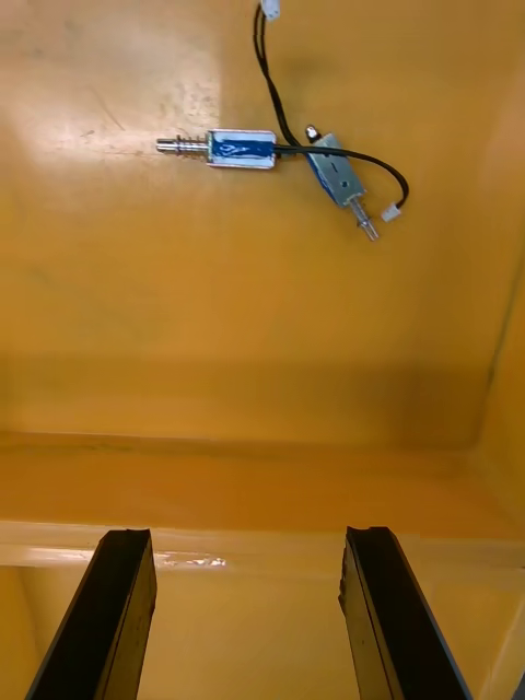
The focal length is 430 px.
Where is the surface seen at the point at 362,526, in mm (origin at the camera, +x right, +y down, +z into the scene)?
(53, 90, 206)

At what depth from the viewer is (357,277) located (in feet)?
0.725

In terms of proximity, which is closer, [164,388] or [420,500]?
[420,500]

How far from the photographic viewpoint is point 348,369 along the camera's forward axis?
241 mm

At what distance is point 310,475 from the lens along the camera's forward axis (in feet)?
0.787

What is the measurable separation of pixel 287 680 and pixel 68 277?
355 mm

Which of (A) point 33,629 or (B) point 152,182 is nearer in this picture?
(B) point 152,182

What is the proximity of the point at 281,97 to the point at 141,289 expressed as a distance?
114 millimetres

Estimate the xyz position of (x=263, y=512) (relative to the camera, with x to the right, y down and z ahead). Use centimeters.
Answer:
(0.6, 8.7, 21.5)

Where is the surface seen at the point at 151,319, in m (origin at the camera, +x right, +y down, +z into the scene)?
(-0.054, -0.011, 0.233)

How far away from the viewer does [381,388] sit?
0.245m

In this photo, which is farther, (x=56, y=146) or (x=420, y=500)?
(x=420, y=500)

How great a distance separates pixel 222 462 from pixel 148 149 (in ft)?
0.559

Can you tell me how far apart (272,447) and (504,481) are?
0.415 feet

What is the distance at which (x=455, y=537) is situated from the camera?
20.3 centimetres

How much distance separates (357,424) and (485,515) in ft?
0.256

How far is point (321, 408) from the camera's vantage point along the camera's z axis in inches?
9.88

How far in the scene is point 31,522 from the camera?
8.11 inches

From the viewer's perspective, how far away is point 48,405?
25.5cm

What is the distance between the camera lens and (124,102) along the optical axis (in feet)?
0.636

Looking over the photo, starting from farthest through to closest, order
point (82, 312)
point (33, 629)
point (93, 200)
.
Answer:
point (33, 629)
point (82, 312)
point (93, 200)

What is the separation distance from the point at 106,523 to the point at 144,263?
0.427 ft

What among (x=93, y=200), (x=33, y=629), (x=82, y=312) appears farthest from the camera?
(x=33, y=629)
